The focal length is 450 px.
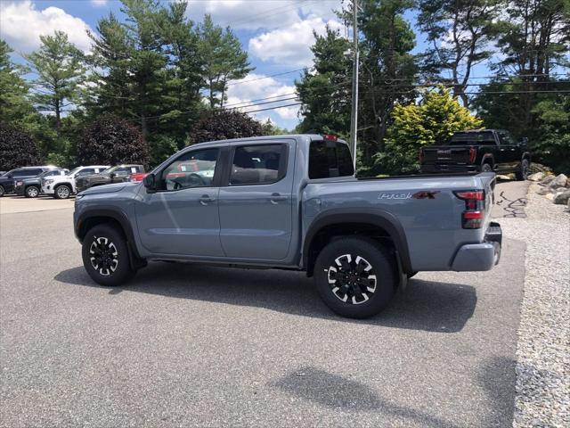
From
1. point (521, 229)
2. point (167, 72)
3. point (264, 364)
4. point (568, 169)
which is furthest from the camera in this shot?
point (167, 72)

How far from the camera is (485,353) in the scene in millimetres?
3715

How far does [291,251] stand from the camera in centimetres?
480

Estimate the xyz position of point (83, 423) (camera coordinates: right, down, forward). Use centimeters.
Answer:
(-125, 130, 280)

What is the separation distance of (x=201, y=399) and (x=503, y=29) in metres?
34.9

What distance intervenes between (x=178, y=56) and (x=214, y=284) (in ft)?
156

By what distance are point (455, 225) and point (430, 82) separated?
34.3 m

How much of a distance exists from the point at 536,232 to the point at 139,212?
27.3ft

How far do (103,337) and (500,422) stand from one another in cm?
330

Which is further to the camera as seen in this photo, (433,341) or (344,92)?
(344,92)

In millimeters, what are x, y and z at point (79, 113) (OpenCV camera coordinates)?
(-23351, -11397, 51500)

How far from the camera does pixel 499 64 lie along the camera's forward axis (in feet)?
105

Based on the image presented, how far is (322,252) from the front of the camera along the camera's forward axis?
4.60 metres

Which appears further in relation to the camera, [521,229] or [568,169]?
[568,169]

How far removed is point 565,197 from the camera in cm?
1327

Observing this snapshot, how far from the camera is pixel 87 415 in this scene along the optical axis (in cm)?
290

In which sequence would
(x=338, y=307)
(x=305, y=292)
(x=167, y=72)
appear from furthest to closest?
(x=167, y=72), (x=305, y=292), (x=338, y=307)

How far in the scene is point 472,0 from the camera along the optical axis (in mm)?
33500

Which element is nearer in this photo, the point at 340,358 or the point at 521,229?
the point at 340,358

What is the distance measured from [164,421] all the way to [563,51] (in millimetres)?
32964

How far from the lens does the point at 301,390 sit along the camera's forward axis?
3.17 m

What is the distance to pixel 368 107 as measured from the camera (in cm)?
3972

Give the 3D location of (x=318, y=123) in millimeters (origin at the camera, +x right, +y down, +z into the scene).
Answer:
(2833, -7668, 38406)
